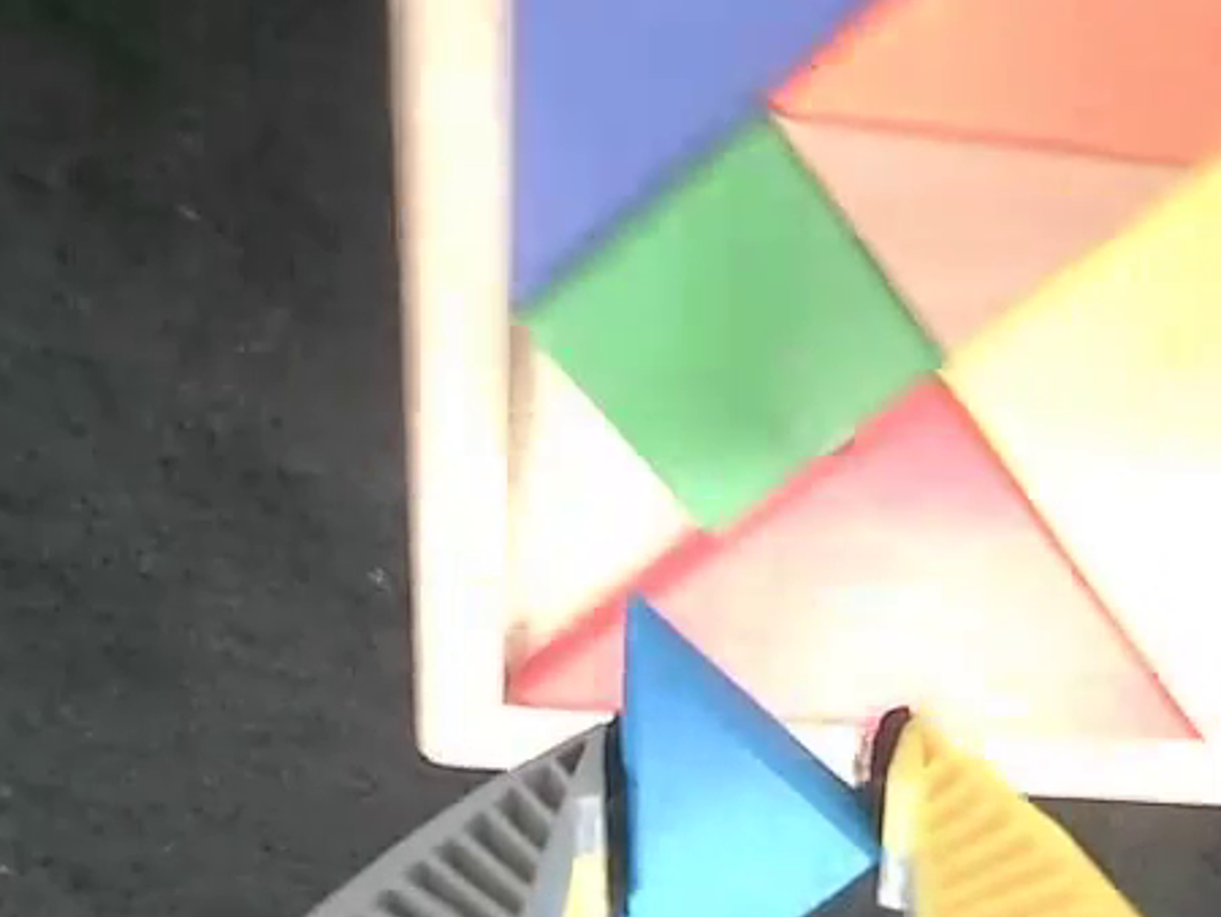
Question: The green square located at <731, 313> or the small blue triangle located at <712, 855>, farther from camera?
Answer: green square

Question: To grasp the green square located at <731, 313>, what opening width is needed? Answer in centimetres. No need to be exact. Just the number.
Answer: 4

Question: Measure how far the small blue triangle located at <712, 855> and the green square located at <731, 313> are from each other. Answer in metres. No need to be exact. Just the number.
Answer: 0.06

